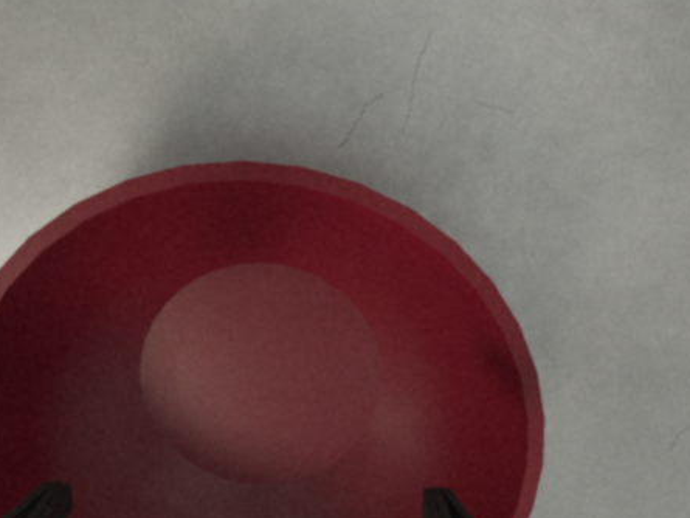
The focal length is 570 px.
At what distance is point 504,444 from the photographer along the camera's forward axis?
11.4cm

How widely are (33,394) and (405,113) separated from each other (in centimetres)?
10.0

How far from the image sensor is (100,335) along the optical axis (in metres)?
0.123

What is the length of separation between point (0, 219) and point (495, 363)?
0.372ft

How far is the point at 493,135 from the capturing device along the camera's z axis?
0.428 feet

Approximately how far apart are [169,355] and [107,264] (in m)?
0.031

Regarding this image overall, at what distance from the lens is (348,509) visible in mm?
138

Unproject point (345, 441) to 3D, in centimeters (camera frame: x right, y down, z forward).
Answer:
(0.0, 4.6, 14.1)

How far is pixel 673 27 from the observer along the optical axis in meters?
0.128

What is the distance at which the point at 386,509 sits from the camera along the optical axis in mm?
135

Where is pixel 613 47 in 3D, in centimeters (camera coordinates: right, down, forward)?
(5.8, -4.6, 12.8)

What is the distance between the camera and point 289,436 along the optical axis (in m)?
0.140

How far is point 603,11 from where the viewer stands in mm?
126
